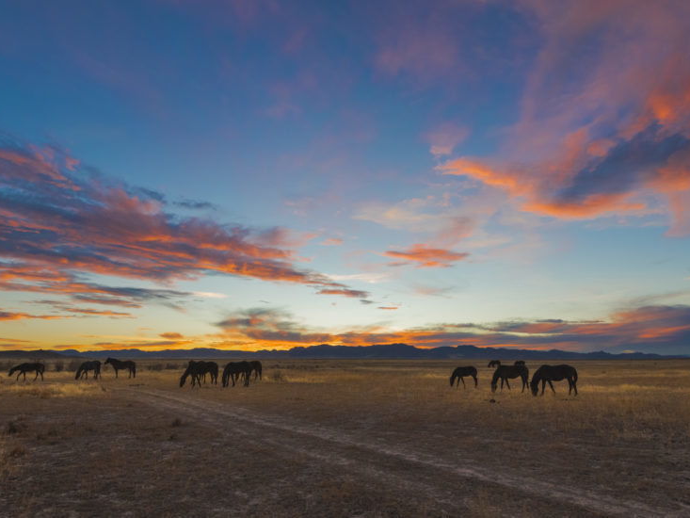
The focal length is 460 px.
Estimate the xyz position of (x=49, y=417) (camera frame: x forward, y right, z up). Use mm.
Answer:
(19603, -13310, -7154)

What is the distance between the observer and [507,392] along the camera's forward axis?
31136mm

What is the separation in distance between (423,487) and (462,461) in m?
2.87

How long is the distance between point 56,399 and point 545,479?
1080 inches

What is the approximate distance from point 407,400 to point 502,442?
1155 centimetres

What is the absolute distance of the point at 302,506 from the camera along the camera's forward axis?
8.70m

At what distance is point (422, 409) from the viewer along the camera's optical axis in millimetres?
22448

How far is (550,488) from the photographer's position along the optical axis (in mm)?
9875

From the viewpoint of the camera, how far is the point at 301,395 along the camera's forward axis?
29.2 m

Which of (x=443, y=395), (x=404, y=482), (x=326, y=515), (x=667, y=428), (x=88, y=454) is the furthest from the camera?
(x=443, y=395)

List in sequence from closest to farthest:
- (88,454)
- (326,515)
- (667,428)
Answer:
(326,515)
(88,454)
(667,428)

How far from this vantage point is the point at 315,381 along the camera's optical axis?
42.1 m

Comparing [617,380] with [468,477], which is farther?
[617,380]

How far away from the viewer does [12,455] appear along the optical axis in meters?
12.3

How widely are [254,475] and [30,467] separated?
602cm

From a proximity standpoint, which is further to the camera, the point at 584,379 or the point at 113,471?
the point at 584,379

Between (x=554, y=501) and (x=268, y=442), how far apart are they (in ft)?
28.4

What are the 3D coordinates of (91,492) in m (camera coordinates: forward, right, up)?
(9.45, -5.46, -5.02)

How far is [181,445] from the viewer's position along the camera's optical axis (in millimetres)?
14256

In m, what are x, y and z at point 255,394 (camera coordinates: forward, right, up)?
(30.22, -6.05, -9.03)

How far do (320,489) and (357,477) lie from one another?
1156 millimetres

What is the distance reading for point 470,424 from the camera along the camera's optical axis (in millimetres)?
18171

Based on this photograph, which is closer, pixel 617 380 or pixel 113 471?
pixel 113 471
